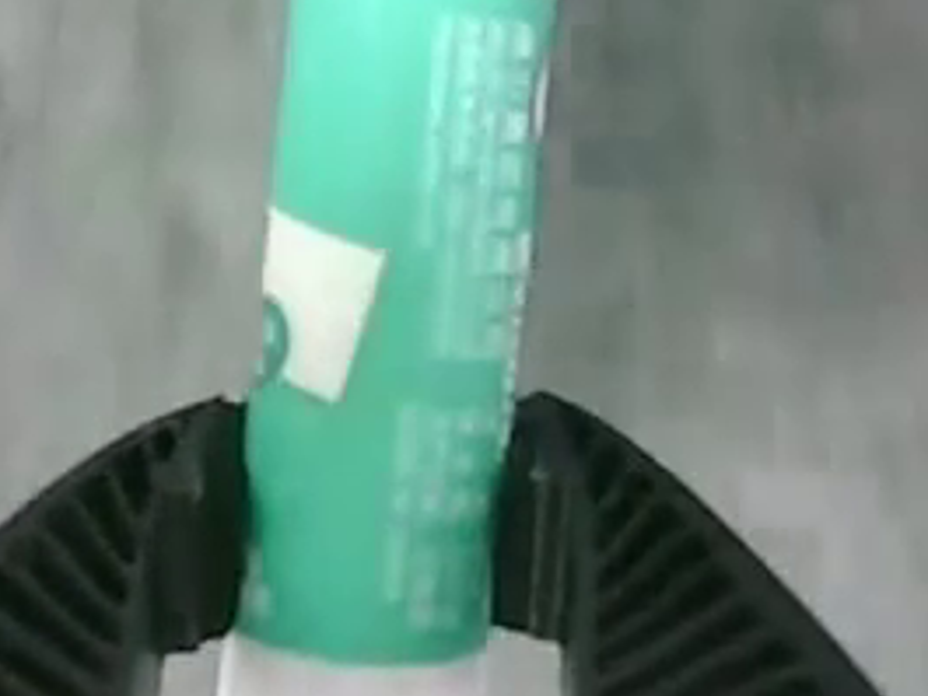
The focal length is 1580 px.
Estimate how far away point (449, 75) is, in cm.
11.8
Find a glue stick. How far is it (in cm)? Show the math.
Pixel: (414, 232)
Edge pixels: (268, 241), (526, 265)
Apparent span = sqrt((526 - 268)^2 + (265 - 241)^2) = 259 px
Physical span: about 2.0 cm
Depth = focal length * physical span / apparent span = 1580 * 2.0 / 259 = 12.2 cm
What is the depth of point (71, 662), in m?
0.10
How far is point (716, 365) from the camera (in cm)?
15.4
